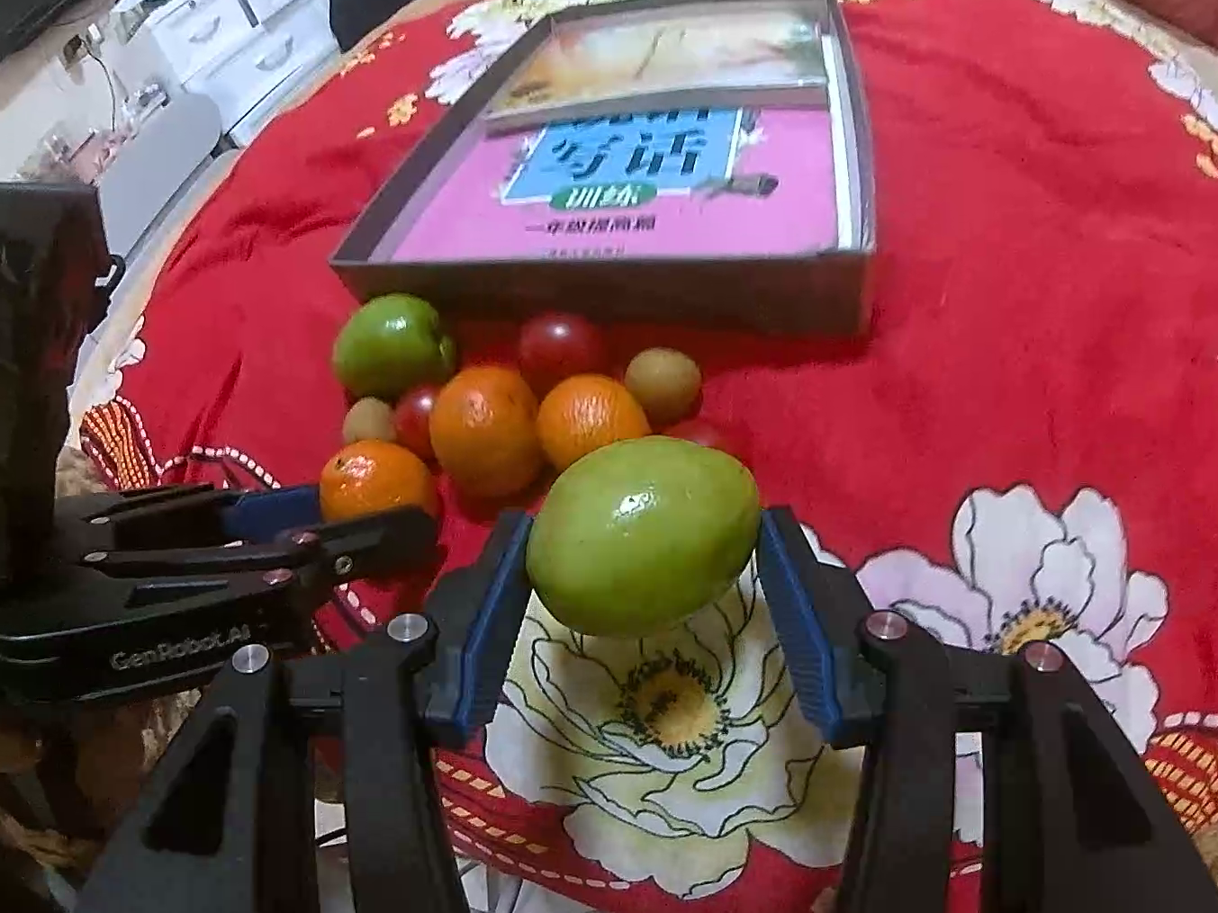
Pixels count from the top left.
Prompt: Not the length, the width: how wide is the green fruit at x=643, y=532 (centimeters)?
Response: 4.4 cm, roughly.

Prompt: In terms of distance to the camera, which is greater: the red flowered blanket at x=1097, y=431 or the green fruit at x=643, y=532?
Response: The more distant is the red flowered blanket.

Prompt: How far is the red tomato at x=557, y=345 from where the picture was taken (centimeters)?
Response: Maybe 18.2 cm.

